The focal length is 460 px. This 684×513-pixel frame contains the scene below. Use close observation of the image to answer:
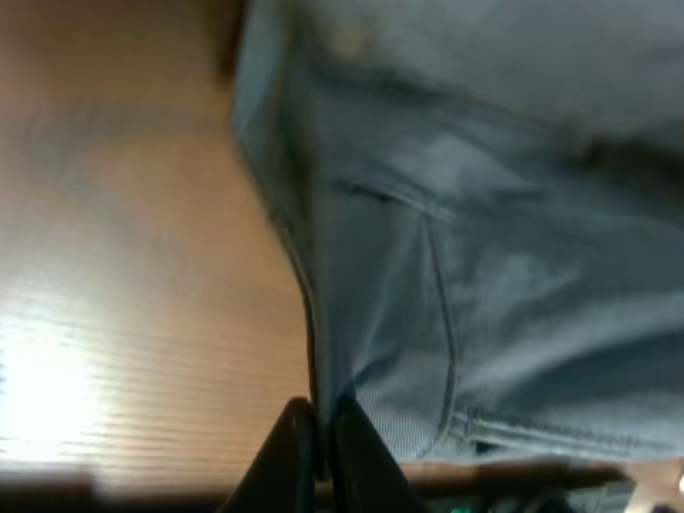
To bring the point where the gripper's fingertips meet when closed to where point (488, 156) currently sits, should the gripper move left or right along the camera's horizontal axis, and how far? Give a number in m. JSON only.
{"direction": "right", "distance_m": 0.095}

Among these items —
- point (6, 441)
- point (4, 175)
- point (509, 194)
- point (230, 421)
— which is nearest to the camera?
point (4, 175)

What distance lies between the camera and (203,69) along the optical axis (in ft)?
0.661

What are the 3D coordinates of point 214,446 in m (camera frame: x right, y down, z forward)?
(-0.072, 0.107, 0.257)

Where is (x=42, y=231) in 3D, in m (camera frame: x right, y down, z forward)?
(-0.124, -0.010, 0.185)

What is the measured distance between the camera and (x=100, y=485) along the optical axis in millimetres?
228

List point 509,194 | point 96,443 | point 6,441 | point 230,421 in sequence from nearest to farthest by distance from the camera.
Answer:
point 6,441, point 96,443, point 230,421, point 509,194

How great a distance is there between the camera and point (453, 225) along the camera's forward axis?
0.271m

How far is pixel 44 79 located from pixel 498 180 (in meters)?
0.243

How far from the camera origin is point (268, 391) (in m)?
0.266

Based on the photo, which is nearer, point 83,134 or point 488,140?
point 83,134

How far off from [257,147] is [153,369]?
12.3 cm

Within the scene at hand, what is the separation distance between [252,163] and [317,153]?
0.036 metres

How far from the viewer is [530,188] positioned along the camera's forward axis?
0.299 m

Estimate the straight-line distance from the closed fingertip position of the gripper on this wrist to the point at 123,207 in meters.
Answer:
0.149

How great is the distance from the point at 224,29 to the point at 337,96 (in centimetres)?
7.2

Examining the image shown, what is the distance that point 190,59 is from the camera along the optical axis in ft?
0.649

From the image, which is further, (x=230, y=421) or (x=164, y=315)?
(x=230, y=421)

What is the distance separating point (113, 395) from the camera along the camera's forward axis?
219 mm

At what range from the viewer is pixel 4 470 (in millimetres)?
202

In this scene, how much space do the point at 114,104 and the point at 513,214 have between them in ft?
0.742

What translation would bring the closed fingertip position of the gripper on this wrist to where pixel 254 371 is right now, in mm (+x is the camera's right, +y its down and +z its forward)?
(-44, 30, 162)

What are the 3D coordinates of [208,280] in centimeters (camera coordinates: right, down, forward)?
(-6.7, 1.2, 22.9)

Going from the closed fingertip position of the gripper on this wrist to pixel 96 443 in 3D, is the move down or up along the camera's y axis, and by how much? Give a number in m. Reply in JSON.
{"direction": "down", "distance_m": 0.058}

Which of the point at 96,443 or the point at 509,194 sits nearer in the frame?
the point at 96,443

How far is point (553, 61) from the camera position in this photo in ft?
1.047

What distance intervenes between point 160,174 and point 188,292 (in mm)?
59
